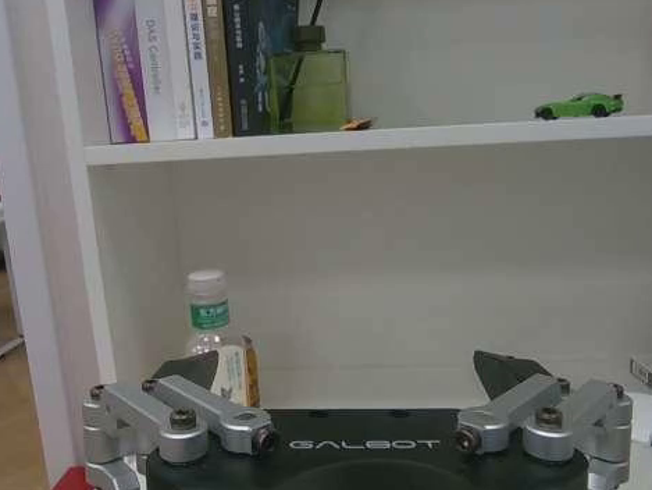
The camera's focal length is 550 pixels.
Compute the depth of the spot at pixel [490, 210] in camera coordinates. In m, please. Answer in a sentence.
The spot at pixel [490, 210] lies at roughly 0.75m from the camera.
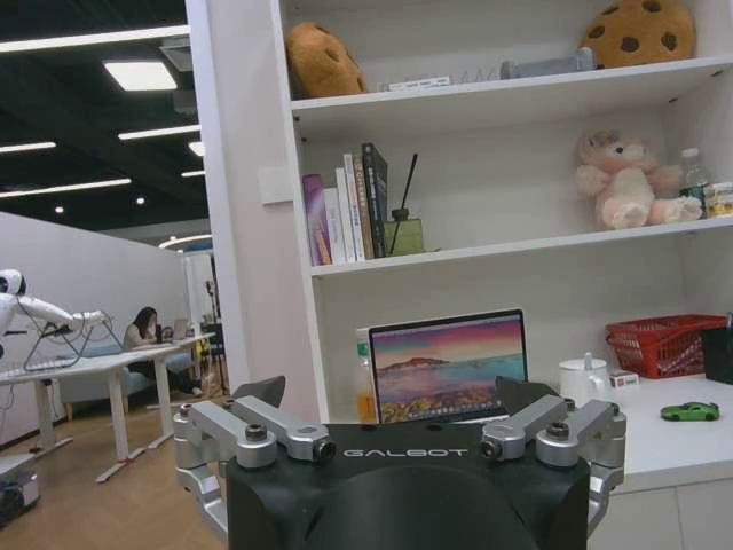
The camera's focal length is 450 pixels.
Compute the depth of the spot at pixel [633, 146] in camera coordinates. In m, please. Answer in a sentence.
The spot at pixel [633, 146] lies at roughly 1.08m from the camera.
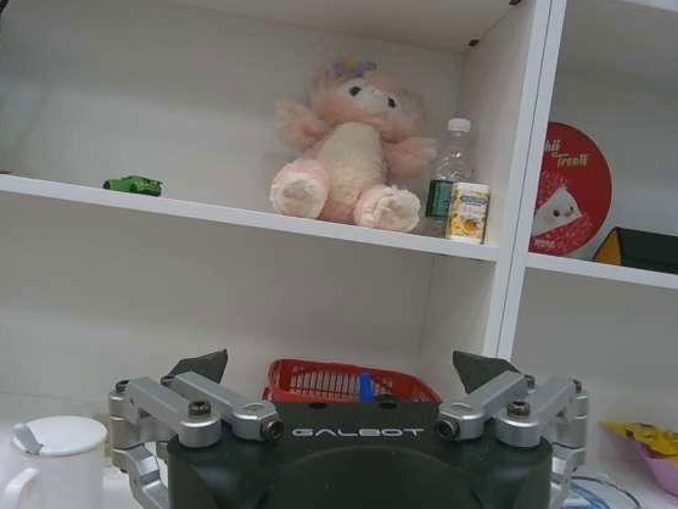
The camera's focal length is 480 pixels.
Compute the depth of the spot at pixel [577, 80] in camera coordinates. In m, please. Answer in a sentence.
The spot at pixel [577, 80] lies at roughly 0.85m from the camera.
